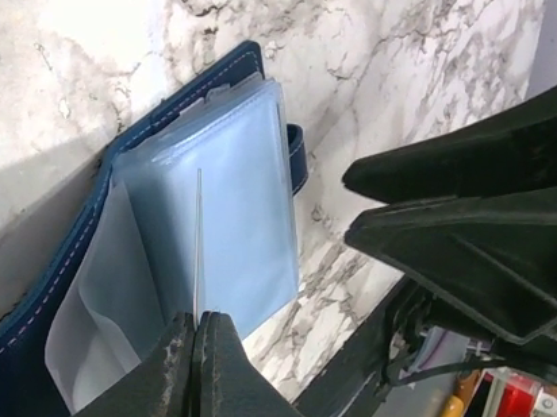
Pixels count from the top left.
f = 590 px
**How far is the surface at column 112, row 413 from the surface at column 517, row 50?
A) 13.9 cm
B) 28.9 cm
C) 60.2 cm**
C

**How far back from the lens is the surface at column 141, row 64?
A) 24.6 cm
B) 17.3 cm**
B

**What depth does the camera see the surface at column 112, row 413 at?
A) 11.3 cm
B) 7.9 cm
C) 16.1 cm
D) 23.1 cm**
B

